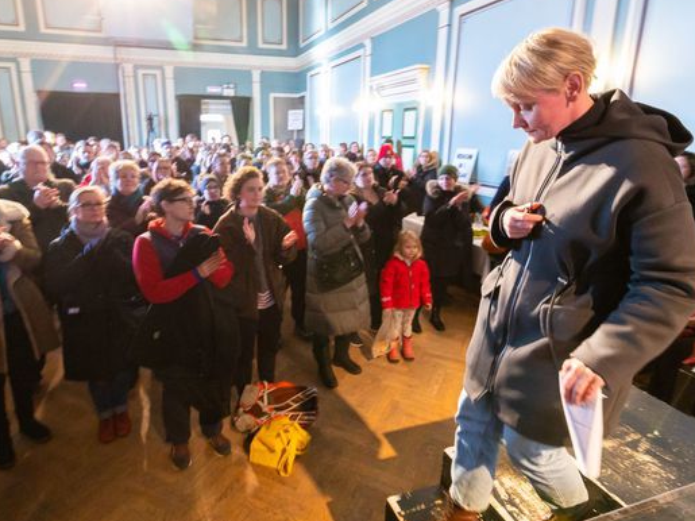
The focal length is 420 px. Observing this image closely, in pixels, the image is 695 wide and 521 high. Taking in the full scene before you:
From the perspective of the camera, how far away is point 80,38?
11448 millimetres

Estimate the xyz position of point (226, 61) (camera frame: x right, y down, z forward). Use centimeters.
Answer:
(-395, -647, 1287)

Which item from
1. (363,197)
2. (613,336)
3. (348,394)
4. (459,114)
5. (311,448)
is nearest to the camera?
(613,336)

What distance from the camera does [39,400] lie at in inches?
112

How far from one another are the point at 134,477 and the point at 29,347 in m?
0.91

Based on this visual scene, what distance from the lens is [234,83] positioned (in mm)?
13158

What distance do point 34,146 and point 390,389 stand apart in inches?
127

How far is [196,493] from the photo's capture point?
87.4 inches

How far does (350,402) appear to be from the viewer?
3.00 meters

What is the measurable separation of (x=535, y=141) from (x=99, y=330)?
2.31 metres

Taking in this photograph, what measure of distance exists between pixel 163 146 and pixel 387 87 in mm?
4773

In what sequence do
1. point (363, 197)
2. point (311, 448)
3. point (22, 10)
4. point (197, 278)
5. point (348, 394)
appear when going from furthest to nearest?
point (22, 10) → point (363, 197) → point (348, 394) → point (311, 448) → point (197, 278)

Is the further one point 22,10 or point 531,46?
point 22,10

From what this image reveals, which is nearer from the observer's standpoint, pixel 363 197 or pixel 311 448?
pixel 311 448

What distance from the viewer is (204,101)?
14.1 m

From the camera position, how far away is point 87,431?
2.59m

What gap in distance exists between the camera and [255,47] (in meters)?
13.1

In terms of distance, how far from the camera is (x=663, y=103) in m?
3.64

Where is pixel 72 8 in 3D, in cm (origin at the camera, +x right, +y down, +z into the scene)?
(-804, -734, 1121)

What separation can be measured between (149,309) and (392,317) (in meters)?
2.02

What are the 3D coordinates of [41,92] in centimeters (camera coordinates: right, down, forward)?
(-902, -495, 1140)

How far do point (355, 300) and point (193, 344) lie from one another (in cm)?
126
